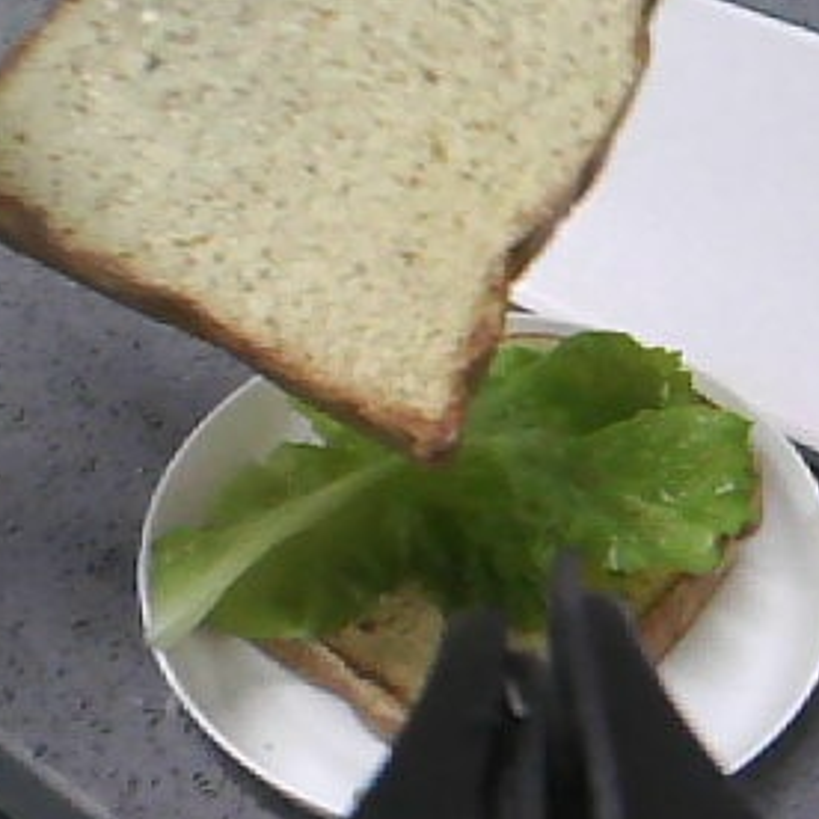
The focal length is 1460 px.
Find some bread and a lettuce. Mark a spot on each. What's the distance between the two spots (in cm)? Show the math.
Bread: pixel (307, 146), depth ≈ 28.2 cm
Lettuce: pixel (591, 455), depth ≈ 38.1 cm
Gap across the image ≈ 9.2 cm
Depth gap = 38.1 - 28.2 = 9.9 cm
Total distance = √(gap across the image² + depth gap²) = √(9.2² + 9.9²) = 13.5 cm
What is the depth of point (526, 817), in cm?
9.1
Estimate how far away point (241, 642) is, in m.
0.375
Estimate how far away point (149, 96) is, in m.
0.282
